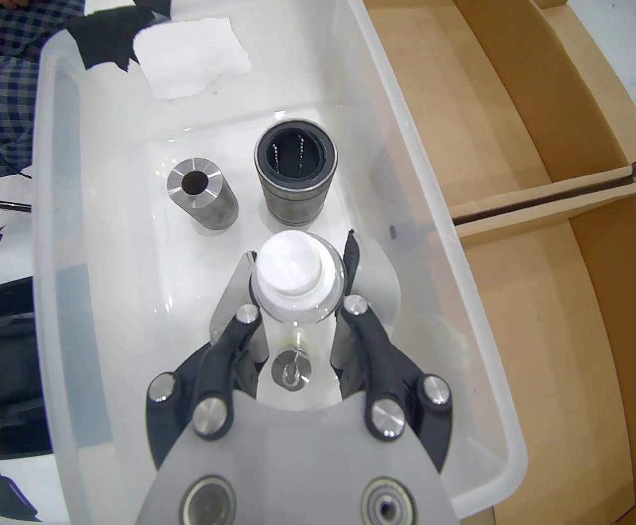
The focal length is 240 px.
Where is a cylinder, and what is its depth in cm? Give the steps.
Pixel: (197, 185)
Endpoints: (175, 167), (236, 217)
Apparent size = sqrt((236 - 175)^2 + (217 - 167)^2) = 79 px
Physical size ≈ 5.7 cm
Distance = focal length * physical size / apparent size = 240 * 5.7 / 79 = 17.3 cm
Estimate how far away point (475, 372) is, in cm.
10.6
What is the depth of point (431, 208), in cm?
11.4
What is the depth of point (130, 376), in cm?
17.9
